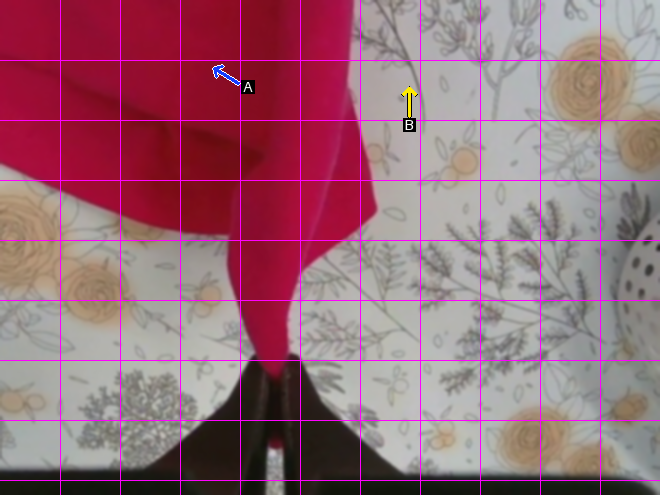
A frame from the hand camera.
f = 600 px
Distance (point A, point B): 8 cm
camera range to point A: 24 cm
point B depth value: 27 cm
